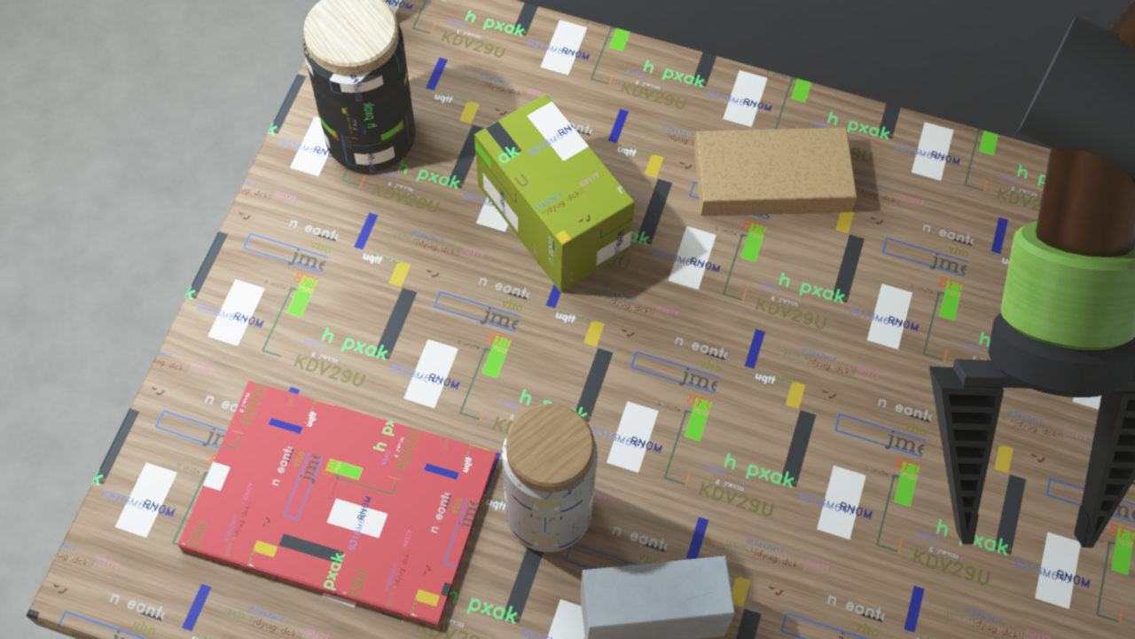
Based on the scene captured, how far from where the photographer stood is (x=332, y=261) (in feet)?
3.923

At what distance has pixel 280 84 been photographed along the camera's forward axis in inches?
83.16

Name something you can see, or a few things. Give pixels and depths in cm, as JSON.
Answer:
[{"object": "jar", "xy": [360, 82], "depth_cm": 111.4}, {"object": "block", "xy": [658, 600], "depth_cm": 101.1}]

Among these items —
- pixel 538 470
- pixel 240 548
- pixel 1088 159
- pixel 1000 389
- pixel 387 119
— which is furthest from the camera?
pixel 387 119

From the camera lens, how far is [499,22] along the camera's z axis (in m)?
1.304

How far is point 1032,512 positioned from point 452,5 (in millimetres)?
654

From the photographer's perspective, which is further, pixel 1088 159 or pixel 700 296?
pixel 700 296

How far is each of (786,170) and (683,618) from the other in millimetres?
400

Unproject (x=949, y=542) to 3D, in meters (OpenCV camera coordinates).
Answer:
(0.286, 0.167, 1.101)

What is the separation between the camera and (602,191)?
1.138 meters

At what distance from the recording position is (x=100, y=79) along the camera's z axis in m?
2.110

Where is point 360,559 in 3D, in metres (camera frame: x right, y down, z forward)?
(-0.152, 0.176, 1.076)

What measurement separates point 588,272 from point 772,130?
201 mm

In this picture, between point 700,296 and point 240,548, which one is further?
point 700,296

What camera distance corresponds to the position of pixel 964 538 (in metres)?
0.793

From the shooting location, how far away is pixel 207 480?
3.609 feet

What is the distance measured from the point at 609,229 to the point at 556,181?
0.056 metres

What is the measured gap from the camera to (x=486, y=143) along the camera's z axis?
1.155 m
